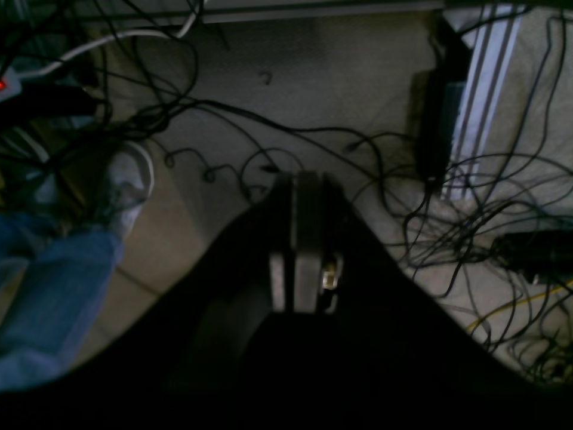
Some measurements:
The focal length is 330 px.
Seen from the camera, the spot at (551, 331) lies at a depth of 712 mm.
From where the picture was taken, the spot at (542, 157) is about 500 mm away.
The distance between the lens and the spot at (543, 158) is 501 mm.
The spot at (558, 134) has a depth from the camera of 476 mm.
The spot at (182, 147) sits 559 mm from the camera.
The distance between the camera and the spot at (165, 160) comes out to 577 mm.
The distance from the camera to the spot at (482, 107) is 466 mm.
